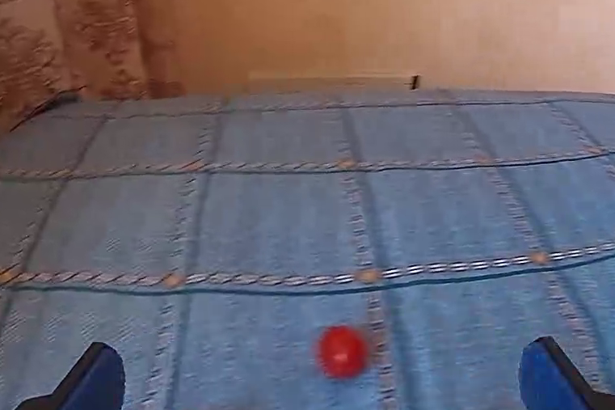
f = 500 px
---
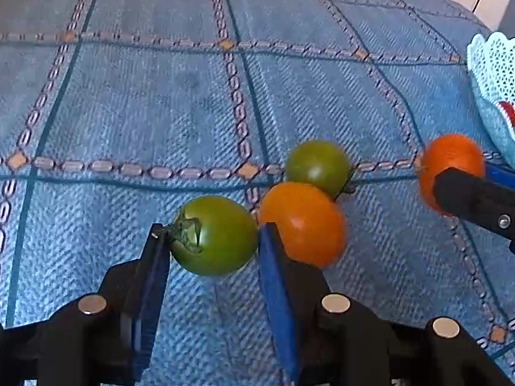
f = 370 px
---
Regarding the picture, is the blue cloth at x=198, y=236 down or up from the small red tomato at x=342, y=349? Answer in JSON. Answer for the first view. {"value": "up"}
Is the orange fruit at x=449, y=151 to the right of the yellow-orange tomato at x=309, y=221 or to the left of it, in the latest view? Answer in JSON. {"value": "right"}
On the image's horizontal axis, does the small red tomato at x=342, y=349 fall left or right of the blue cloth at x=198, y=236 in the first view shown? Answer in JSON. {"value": "right"}
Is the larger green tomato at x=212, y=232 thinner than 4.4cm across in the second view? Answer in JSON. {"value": true}
